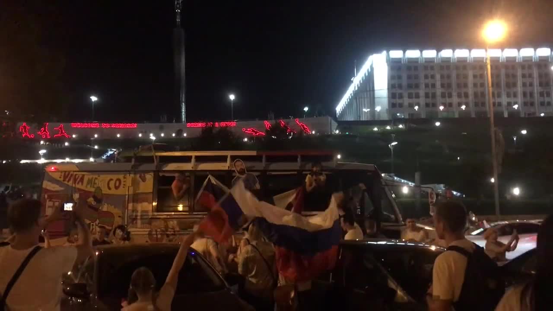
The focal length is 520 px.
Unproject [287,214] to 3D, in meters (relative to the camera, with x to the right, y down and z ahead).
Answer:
(0.11, 0.59, 5.29)

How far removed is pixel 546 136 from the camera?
65062 millimetres

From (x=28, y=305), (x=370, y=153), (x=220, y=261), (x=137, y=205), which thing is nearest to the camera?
(x=28, y=305)

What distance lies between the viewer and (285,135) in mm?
64250

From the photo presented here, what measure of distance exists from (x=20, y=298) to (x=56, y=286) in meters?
0.23

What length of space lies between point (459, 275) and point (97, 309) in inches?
155

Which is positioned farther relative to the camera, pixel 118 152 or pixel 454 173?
pixel 454 173

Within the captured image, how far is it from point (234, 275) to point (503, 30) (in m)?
15.6

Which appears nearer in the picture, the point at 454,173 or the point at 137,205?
the point at 137,205

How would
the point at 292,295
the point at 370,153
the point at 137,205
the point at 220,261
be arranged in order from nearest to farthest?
the point at 292,295
the point at 220,261
the point at 137,205
the point at 370,153

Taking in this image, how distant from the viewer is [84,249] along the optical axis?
4000mm

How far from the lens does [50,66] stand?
13633 mm

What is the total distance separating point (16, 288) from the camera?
3461mm

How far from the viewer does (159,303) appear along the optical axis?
151 inches

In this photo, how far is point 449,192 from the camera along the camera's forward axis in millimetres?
15992

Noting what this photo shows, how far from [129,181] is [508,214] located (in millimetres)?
33273

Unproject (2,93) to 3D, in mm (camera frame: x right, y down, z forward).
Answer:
(-6988, -1572, 13367)

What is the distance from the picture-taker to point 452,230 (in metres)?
3.66

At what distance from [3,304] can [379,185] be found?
842 centimetres

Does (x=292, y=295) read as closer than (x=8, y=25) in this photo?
Yes

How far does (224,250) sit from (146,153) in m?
3.60

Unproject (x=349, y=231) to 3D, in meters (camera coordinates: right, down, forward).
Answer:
(1.17, 1.22, 8.41)

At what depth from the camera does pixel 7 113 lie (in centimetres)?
1407
